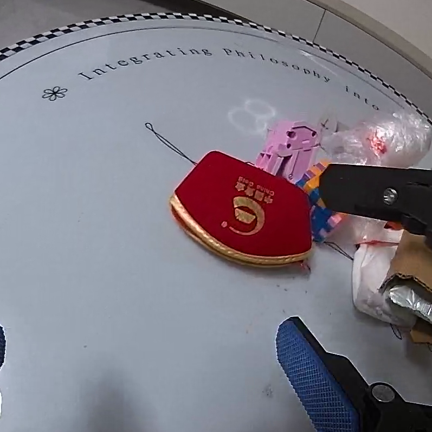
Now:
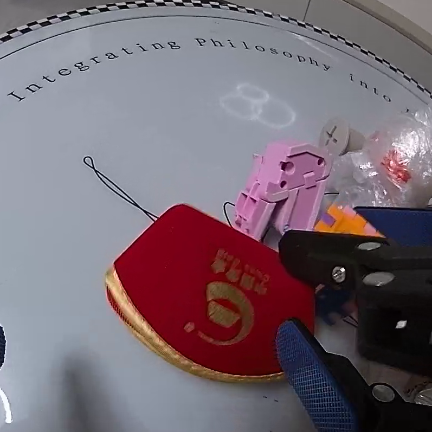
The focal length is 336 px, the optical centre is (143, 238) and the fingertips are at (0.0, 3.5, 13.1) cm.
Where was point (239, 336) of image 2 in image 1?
[256, 228]
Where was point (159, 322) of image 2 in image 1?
[205, 222]
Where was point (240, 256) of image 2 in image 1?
[253, 180]
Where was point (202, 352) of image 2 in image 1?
[234, 238]
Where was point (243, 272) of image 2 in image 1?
[255, 190]
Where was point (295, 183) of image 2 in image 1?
[297, 146]
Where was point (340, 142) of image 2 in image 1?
[330, 129]
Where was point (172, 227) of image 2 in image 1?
[209, 165]
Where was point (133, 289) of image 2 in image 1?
[187, 204]
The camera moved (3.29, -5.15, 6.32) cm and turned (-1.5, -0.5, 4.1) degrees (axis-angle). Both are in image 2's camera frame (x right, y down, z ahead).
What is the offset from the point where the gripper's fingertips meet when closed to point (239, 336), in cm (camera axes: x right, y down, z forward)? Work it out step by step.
Same point in image 1: (256, 228)
Lens distortion: small
Without the rotation = (256, 228) rotated by (1.5, 0.5, -4.1) degrees = (258, 211)
Disparity in y = 211 - 336 = -125 px
Pixels from centre = 211 - 238 = -27 px
Depth = (focal length * move down - pixels from centre * move ahead) / disparity = (336 * (-5.15) - (-27) * 6.32) / (-125) = (-1730.4 - (-170.64)) / (-125) = -1559.76 / (-125) = 12.5 cm
Right of the camera: about 3.8 cm
Down from the camera: about 3.9 cm
Offset = (right, down, depth) - fingertips = (3.8, 3.9, 12.5) - (0.0, 3.5, 13.1) = (3.8, 0.4, -0.6) cm
Between the fingers? maybe
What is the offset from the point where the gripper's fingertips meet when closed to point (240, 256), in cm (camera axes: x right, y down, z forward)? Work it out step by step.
Same point in image 1: (253, 180)
Lens distortion: small
Without the rotation = (253, 180) rotated by (1.5, 0.5, -4.1) degrees = (252, 163)
Disparity in y = 163 - 256 = -93 px
Pixels from centre = 163 - 238 = -75 px
Depth = (focal length * move down - pixels from centre * move ahead) / disparity = (336 * (-5.15) - (-75) * 6.32) / (-93) = (-1730.4 - (-474)) / (-93) = -1256.4 / (-93) = 13.5 cm
Right of the camera = (x - centre x) * depth / focal length = (240 - 143) * 13.5 / 336 = 3.9 cm
Down from the camera = (y - centre y) * depth / focal length = (256 - 238) * 13.5 / 336 = 0.7 cm
Offset = (right, down, depth) - fingertips = (3.9, 0.7, 13.5) - (0.0, 3.5, 13.1) = (3.9, -2.8, 0.4) cm
Between the fingers? no
